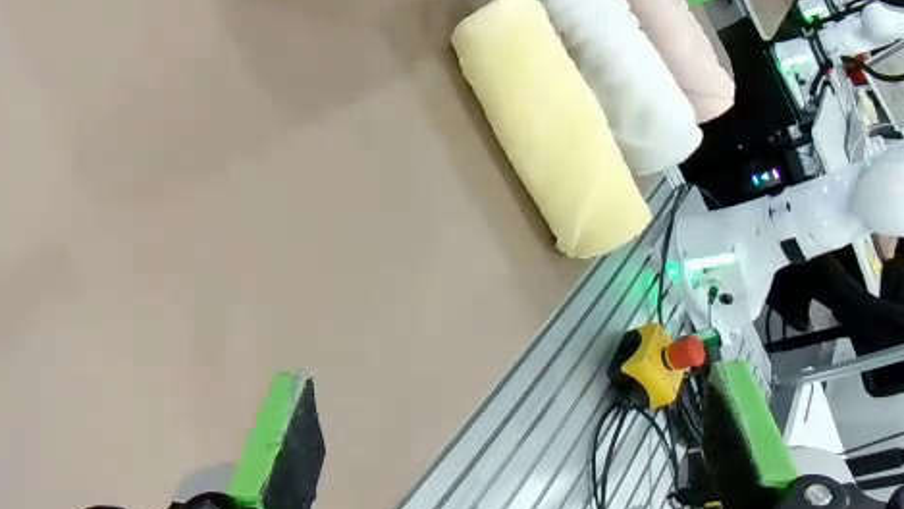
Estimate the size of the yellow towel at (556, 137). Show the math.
Actual size ≈ 20.6 cm
Endpoints: (485, 8), (617, 246)
Size in the image = sqrt((617 - 485)^2 + (246 - 8)^2) = 272 px
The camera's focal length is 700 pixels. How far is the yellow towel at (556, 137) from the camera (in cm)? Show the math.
Depth = focal length * actual size / size in the image = 700 * 20.6 / 272 = 53.0 cm
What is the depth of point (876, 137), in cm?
280.6
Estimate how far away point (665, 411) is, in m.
0.889
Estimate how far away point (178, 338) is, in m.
0.311
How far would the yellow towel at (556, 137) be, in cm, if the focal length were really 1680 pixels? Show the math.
Depth = focal length * actual size / size in the image = 1680 * 20.6 / 272 = 127.2 cm
